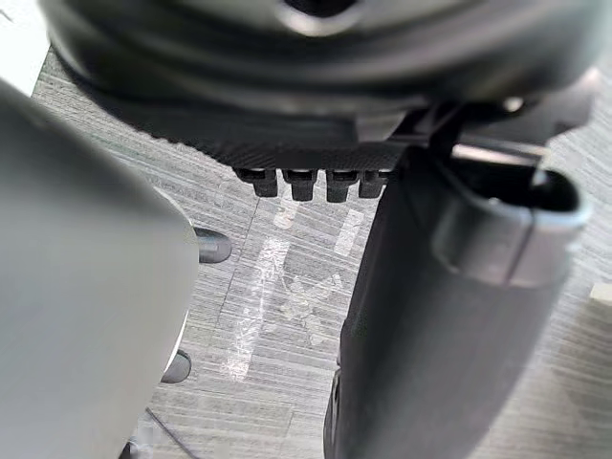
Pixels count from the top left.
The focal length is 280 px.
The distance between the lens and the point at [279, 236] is 60.5 cm.
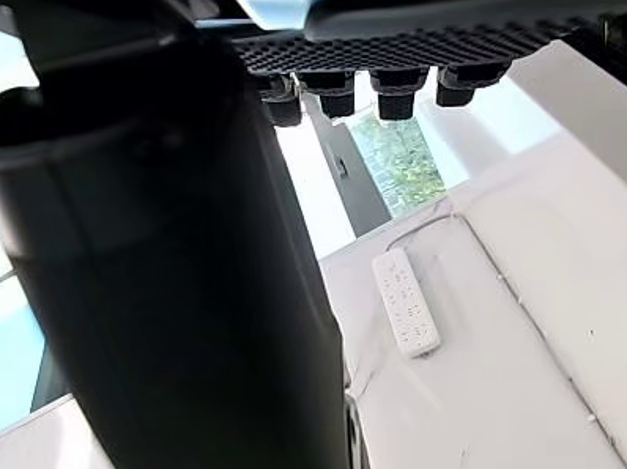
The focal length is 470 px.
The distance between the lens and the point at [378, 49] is 8.3 cm.
